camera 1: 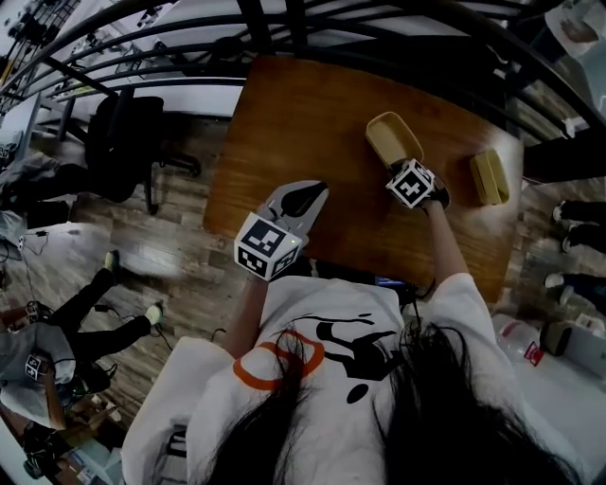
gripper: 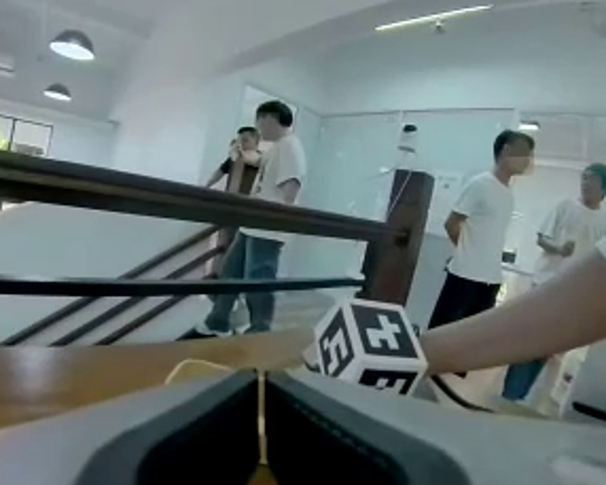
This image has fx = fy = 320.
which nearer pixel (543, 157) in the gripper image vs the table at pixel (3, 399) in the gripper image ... The table at pixel (3, 399) in the gripper image
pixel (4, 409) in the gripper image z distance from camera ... 25 cm
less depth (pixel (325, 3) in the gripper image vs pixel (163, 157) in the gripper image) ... Pixel (325, 3) in the gripper image
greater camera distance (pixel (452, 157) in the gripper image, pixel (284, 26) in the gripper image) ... Pixel (452, 157) in the gripper image
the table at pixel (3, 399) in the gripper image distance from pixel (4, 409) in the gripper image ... 2 cm
